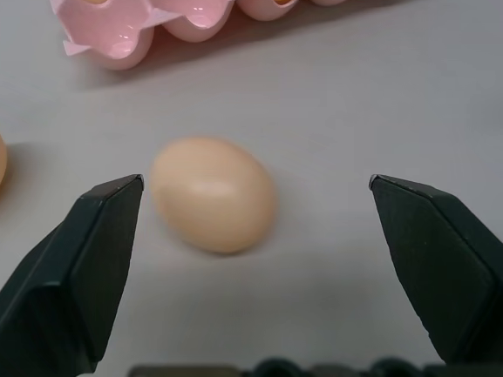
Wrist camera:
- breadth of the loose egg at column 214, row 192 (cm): 4.9
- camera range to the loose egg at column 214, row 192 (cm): 11.7
